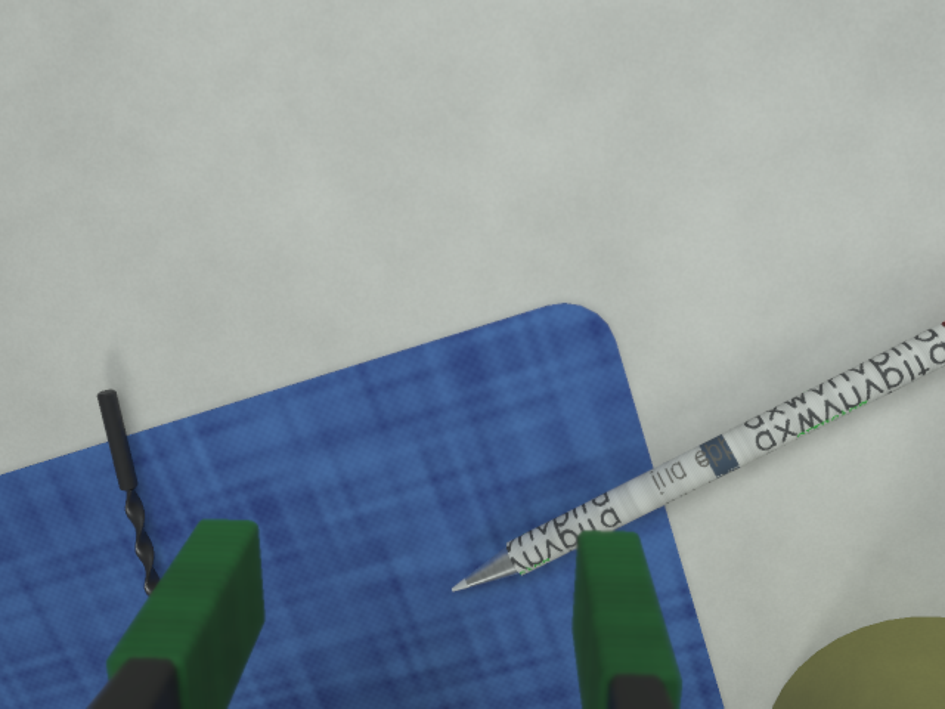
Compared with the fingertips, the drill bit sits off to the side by 0.075 m to the left.
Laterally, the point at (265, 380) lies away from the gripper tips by 0.042 m to the left.
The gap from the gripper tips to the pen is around 0.091 m.
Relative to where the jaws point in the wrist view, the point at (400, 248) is 0.031 m up.
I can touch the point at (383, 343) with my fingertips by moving 0.015 m to the left, 0.010 m up and 0.077 m forward.
